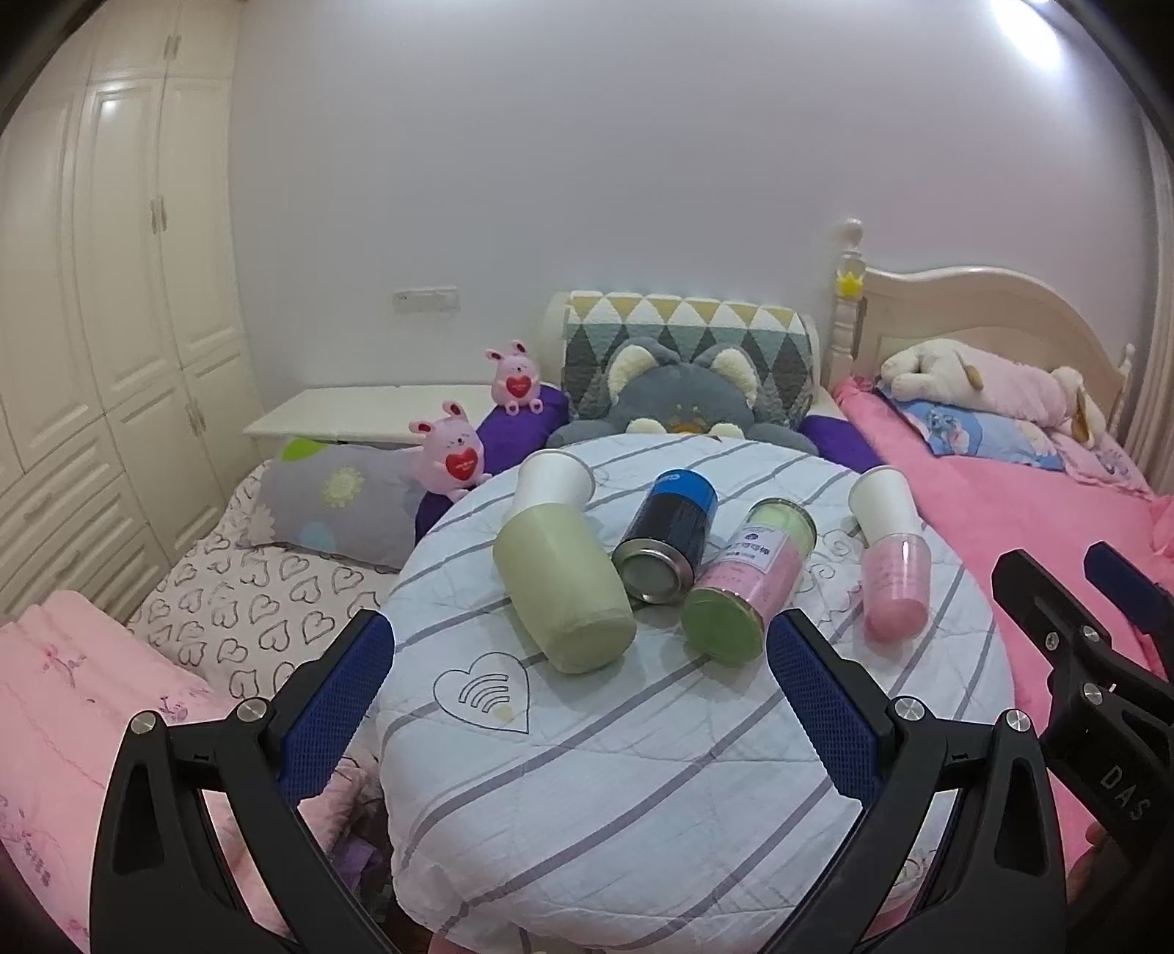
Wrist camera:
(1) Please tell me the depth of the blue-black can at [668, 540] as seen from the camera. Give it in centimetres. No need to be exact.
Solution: 32 cm
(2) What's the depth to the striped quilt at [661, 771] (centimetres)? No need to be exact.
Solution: 22 cm
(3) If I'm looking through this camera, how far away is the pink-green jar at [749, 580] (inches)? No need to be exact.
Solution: 11 in
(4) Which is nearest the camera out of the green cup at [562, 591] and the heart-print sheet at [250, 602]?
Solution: the green cup
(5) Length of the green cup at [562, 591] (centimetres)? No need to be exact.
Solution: 12 cm
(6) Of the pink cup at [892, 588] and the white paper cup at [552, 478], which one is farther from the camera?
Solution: the white paper cup
